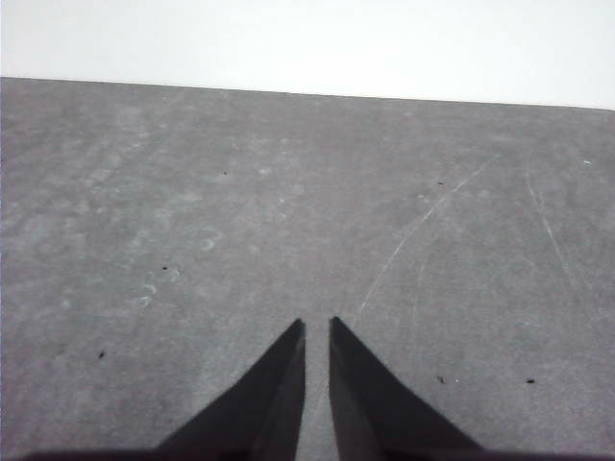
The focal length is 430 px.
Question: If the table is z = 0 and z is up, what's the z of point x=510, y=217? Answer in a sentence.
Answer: Its height is 0.0 inches.

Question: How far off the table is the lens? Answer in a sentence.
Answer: It's 8.2 inches up.

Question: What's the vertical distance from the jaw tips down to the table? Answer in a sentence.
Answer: The drop is 4.6 inches.

